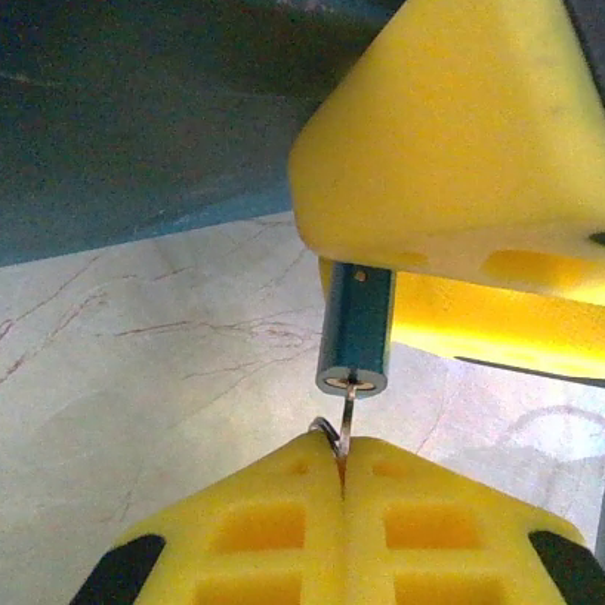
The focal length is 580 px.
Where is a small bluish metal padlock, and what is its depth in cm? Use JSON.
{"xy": [355, 332], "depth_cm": 9.1}
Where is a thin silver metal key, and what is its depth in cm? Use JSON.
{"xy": [346, 416], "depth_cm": 9.2}
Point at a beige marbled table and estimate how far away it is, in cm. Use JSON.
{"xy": [96, 383], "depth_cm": 10.2}
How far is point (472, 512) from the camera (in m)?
0.069
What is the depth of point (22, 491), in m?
0.087
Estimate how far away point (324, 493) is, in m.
0.072
